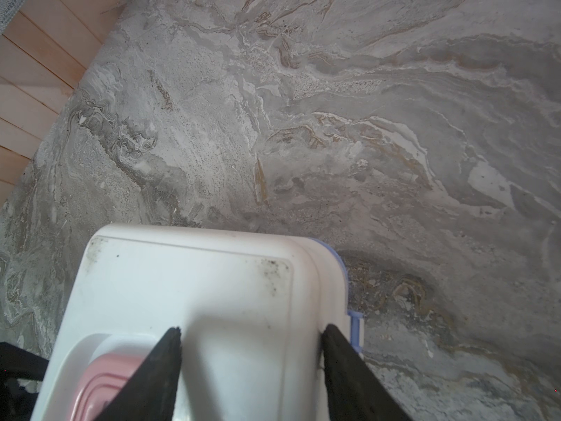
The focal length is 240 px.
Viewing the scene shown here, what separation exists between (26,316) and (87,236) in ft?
0.464

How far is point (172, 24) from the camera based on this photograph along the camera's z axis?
40.0 centimetres

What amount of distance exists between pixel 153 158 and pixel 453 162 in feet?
1.107

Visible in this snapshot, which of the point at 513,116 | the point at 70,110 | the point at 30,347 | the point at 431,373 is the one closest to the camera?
the point at 431,373

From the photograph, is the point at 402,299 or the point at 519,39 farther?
the point at 519,39

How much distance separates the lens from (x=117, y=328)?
103 millimetres

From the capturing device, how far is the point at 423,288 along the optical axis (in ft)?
0.628

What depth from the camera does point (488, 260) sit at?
7.39 inches

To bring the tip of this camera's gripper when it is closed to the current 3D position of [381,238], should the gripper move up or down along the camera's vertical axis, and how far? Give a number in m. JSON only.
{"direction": "up", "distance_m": 0.028}

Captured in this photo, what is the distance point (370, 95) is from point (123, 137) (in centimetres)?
35.7

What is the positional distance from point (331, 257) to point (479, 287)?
13.3cm

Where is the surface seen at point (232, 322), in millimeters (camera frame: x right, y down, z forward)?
(-19, 41, 90)

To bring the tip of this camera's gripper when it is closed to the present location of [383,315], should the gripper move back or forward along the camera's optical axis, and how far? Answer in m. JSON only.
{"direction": "forward", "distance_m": 0.098}

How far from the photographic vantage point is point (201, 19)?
376 millimetres

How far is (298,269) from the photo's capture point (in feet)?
0.301

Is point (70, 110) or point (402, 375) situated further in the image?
point (70, 110)

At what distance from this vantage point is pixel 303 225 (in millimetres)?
228

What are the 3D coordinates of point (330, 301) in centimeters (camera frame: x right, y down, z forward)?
(2.1, 3.7, 10.7)

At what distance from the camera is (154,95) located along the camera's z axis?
0.355 metres

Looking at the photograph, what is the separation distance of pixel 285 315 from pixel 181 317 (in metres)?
0.045

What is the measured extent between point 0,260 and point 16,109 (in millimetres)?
309

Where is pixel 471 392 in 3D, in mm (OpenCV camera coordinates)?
(117, 107, 170)

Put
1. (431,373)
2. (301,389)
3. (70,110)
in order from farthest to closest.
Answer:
(70,110) > (431,373) > (301,389)

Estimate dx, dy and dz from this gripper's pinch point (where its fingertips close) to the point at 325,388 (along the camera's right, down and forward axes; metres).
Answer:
(0.033, 0.018, 0.006)

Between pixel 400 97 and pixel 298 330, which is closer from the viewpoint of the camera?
pixel 298 330

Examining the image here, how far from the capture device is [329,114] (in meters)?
0.256

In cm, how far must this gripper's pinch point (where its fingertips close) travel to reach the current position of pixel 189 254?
4.1
